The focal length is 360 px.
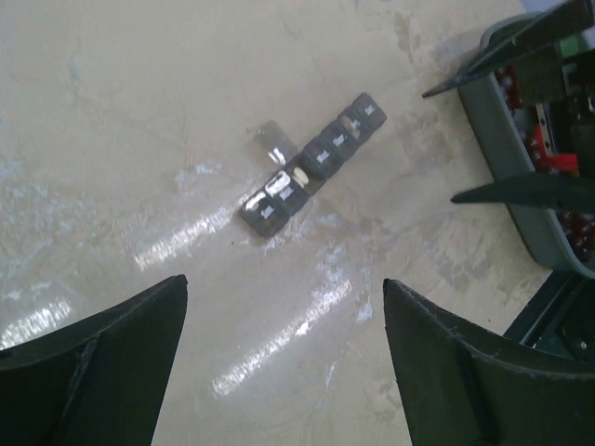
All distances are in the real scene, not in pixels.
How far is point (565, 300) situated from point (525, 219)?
138 mm

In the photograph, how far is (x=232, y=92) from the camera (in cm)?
35.9

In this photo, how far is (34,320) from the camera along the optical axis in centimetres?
26.2

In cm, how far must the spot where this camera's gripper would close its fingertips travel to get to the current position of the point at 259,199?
18.6

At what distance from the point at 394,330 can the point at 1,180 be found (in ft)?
1.000

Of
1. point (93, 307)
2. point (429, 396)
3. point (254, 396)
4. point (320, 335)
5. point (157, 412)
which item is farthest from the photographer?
point (320, 335)

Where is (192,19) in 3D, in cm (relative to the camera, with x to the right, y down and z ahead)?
(-11.0, -20.6, 35.7)

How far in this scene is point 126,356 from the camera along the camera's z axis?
0.315ft

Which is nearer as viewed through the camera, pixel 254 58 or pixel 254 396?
pixel 254 396

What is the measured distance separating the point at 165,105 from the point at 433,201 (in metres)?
0.314

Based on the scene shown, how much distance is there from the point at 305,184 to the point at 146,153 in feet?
0.491

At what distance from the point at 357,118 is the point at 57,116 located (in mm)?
276

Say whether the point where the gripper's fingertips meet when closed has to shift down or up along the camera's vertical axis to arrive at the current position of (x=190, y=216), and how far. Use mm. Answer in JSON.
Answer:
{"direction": "up", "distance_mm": 33}

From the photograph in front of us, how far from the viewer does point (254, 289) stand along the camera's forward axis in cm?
33.1

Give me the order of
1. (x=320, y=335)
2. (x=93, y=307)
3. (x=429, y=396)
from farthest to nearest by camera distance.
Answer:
(x=320, y=335) → (x=93, y=307) → (x=429, y=396)

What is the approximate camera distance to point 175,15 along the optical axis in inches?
13.80

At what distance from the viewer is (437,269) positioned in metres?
0.420

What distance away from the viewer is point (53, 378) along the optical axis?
68mm

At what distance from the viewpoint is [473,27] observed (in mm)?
534

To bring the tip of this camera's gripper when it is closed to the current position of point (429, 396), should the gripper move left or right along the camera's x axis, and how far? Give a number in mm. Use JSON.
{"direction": "right", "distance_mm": 41}

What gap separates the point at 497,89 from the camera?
16.77 inches

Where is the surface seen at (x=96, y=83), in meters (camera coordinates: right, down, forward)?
(-0.179, -0.123, 0.310)

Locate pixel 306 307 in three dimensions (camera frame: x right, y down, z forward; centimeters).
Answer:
(0.3, 7.8, 34.8)

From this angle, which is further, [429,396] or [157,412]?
[157,412]

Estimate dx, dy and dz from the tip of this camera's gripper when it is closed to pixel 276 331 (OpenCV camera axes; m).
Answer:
(-0.016, 0.072, 0.184)

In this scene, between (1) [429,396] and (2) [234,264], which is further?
(2) [234,264]

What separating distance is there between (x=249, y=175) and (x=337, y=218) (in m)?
0.102
